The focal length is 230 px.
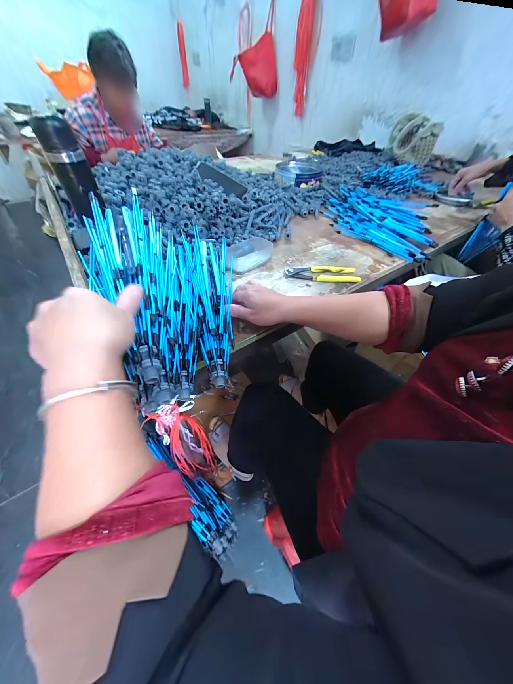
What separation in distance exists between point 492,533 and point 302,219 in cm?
82.0

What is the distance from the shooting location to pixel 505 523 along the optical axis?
0.095 m

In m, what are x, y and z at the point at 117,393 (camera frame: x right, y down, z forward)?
(-0.097, 0.036, 0.161)

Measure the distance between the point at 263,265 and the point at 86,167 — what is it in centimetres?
43.3

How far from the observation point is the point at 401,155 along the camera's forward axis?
1154mm

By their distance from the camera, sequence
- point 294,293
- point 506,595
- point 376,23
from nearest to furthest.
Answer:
point 506,595 → point 294,293 → point 376,23

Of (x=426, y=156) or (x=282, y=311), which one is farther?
(x=426, y=156)

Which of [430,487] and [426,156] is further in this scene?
[426,156]

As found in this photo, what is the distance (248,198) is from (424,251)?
0.516 meters

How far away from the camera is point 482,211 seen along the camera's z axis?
2.800 ft

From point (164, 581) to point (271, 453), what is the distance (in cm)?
35.8

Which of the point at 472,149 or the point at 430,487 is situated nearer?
the point at 430,487

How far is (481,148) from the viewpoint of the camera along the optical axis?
1169mm

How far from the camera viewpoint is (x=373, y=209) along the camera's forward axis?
73.6 cm

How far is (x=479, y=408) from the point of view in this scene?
0.508ft

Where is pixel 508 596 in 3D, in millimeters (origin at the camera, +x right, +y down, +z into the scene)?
(85, 86, 78)

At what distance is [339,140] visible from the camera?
1446mm

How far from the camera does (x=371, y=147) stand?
4.636ft

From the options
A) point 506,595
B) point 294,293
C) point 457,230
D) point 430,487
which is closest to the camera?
point 506,595

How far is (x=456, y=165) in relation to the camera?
1214 mm

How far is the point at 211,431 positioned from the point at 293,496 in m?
0.491

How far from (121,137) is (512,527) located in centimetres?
200.5

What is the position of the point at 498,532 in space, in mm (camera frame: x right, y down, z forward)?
(99, 78, 94)
